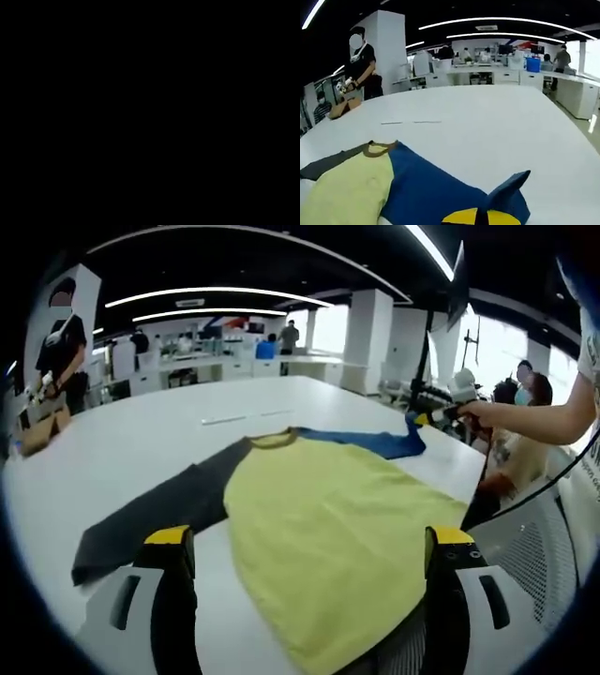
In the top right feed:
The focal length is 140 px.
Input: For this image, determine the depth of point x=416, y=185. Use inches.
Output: I'd say 9.1 in.
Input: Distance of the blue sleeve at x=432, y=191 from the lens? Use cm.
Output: 21.3 cm.
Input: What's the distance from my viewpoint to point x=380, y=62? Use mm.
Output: Roughly 2610 mm.
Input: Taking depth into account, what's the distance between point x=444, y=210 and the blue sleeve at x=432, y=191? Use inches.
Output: About 1.8 in, straight-line.
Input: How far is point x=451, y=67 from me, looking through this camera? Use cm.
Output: I'd say 268.3 cm.
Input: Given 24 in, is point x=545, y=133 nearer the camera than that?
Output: Yes
